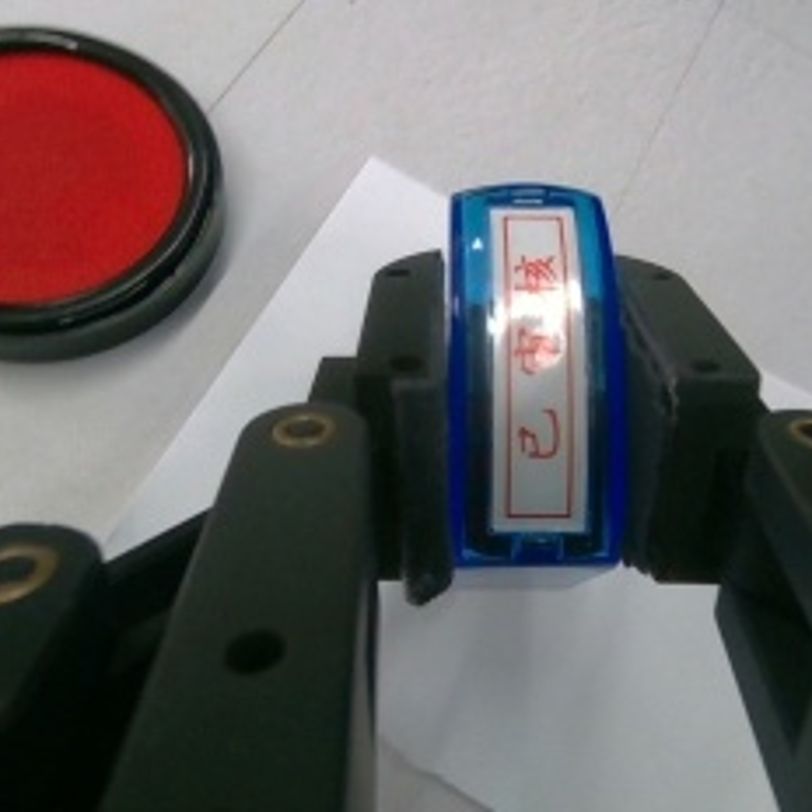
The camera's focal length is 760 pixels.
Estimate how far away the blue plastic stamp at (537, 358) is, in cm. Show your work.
True span ≈ 5.2 cm
Opposite edges: (537, 187), (537, 561)
Span in pixels = 561 − 187 = 374 px
Depth = focal length × true span ÷ span in pixels = 760 × 5.2 ÷ 374 = 10.6 cm
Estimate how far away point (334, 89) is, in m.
0.18
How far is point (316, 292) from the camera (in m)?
0.16
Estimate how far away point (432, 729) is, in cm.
13.6
